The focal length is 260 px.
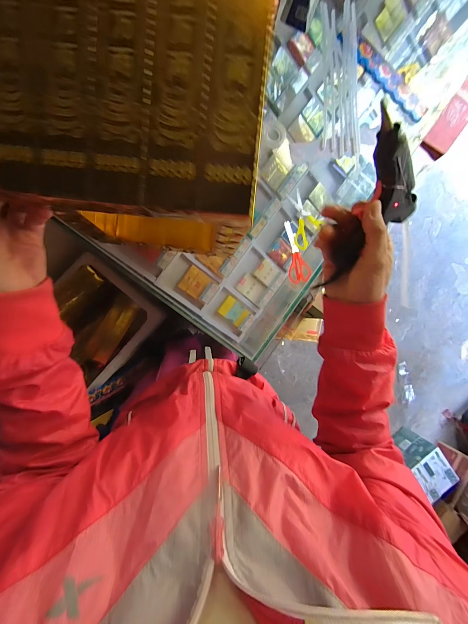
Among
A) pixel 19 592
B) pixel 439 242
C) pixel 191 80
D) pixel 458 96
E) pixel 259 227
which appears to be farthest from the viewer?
pixel 439 242

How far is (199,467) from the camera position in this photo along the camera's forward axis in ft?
0.713

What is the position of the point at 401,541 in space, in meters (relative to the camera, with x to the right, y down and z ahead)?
(0.120, 0.165, 0.183)

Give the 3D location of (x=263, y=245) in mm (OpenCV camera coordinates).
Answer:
(80, -179, 690)

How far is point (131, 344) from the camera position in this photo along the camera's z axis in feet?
2.945

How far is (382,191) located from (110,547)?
1.223ft

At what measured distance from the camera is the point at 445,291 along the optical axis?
1428mm

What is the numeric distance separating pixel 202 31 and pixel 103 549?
14.17 inches

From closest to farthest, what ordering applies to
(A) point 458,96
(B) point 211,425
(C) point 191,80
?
1. (C) point 191,80
2. (B) point 211,425
3. (A) point 458,96

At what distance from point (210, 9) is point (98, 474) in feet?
1.148

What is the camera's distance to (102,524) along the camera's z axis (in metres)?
0.177

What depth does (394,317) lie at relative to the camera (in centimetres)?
143.5

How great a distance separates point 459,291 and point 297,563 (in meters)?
1.794

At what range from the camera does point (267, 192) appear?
0.652m

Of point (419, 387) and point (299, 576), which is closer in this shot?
point (299, 576)

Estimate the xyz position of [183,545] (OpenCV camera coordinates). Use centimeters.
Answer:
(-3.4, 16.0, 17.4)

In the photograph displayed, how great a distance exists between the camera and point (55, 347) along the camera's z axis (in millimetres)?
255

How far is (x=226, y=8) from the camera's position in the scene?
0.582ft

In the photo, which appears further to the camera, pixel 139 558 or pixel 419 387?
pixel 419 387

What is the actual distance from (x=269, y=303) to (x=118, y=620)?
63.5 centimetres

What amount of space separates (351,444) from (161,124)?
0.395 meters

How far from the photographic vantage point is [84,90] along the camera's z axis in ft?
0.617

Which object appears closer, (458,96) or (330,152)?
(330,152)
